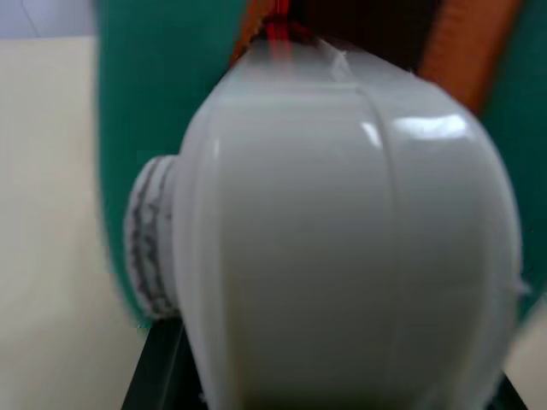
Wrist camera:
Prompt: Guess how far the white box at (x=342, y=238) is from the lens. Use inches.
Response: 2.4

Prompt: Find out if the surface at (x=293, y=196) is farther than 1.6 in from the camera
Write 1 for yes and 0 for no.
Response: 1

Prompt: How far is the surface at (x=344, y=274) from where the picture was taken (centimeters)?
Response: 6.1

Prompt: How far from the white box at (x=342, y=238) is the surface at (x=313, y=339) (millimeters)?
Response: 19

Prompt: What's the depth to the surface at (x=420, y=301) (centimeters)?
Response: 6.4

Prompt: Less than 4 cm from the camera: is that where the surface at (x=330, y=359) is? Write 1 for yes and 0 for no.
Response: 0

